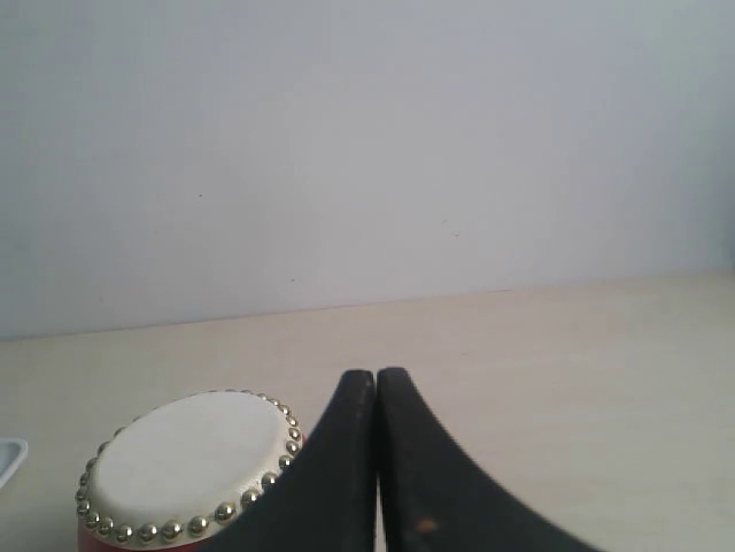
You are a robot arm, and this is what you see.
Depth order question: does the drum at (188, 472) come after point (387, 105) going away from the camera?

nope

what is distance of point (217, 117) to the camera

0.637 meters

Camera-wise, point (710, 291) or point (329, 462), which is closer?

point (329, 462)

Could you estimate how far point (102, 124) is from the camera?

0.638 meters

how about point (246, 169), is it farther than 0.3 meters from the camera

yep

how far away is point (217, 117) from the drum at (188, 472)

0.437 meters

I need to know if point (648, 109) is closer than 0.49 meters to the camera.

nope

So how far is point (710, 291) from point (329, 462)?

0.715 meters

